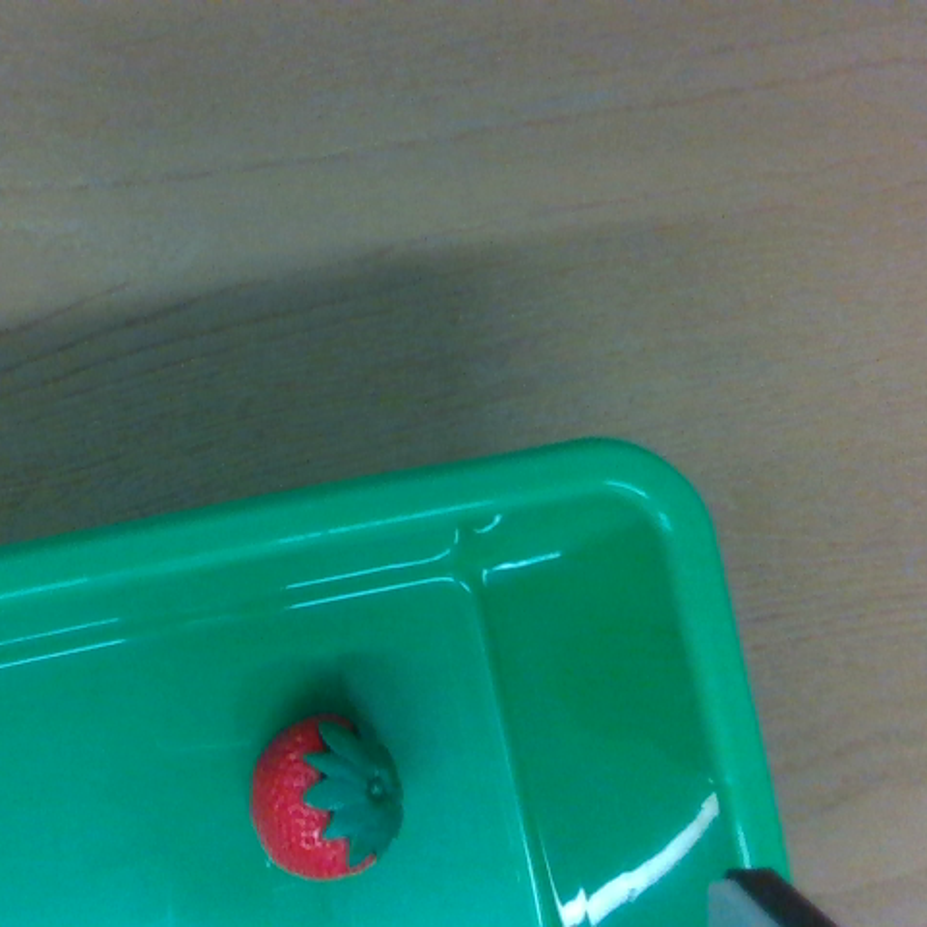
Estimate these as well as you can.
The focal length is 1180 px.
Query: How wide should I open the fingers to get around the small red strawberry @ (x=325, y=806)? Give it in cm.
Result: 4.3 centimeters
